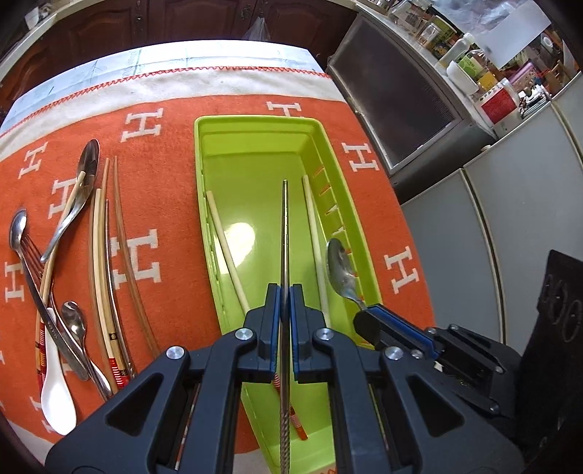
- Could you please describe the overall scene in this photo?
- A black robot gripper reaches over a table covered with a patterned cloth, where various utensils are laid out and sorted into a bin. Spoons and chopsticks lie on the left, and more utensils are in the bin in the middle. Dark cabinets and a cluttered counter can be seen in the background.
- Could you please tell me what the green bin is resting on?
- The green bin is resting on a table covered with an orange and white patterned cloth.
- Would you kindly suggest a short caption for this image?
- Robot gripper sorting kitchen utensils
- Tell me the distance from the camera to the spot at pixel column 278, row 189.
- Roughly 0.211 m.
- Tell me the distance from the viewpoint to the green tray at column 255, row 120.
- Roughly 0.181 m.
